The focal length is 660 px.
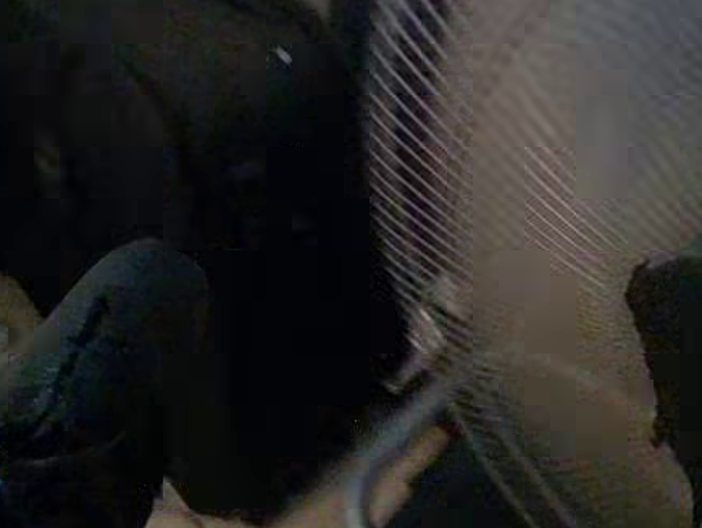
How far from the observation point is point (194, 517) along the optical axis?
843mm

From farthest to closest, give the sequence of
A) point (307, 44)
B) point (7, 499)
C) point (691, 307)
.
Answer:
point (307, 44), point (691, 307), point (7, 499)

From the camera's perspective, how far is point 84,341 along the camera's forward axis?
0.230 ft

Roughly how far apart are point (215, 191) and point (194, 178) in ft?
0.069

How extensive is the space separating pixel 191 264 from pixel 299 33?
50.0 cm

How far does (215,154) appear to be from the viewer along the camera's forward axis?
1.635 feet

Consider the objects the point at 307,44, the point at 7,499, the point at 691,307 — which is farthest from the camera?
the point at 307,44

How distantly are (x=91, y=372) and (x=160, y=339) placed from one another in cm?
1.0

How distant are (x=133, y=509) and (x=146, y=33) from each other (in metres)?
0.517

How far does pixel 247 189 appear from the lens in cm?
52.8

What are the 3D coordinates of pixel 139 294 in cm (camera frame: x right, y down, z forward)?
(-2.5, 0.4, 7.8)

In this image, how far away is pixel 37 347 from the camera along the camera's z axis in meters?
0.070

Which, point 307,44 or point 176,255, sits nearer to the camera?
point 176,255

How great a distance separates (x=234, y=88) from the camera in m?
0.509

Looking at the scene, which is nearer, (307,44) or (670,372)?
(670,372)

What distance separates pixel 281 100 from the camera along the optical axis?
1.735 feet

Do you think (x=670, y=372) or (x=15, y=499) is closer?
(x=15, y=499)

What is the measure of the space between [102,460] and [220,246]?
1.572ft

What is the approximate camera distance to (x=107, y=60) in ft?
1.616

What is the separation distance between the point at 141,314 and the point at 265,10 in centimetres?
54.6

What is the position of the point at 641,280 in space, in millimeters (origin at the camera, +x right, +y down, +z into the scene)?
(46, 3, 102)

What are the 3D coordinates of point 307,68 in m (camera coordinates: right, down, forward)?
(-0.037, -0.165, 0.543)

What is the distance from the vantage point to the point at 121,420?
0.224ft
